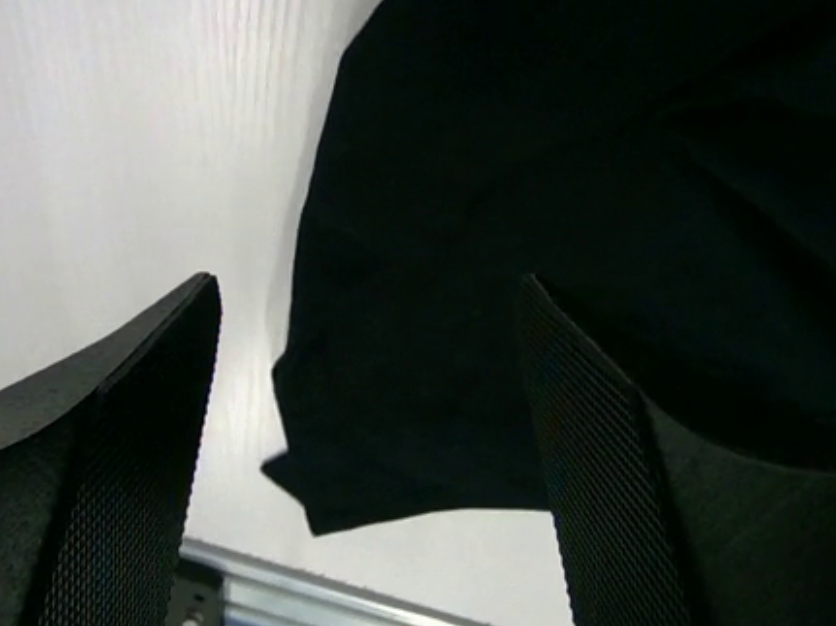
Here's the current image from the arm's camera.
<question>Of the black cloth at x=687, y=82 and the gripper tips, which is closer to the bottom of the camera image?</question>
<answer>The gripper tips.</answer>
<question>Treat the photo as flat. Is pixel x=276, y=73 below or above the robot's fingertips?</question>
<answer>Above.</answer>
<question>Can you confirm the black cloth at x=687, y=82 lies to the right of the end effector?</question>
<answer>Yes.</answer>
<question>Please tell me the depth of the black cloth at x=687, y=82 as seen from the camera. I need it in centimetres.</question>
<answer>Approximately 18.0 centimeters.</answer>
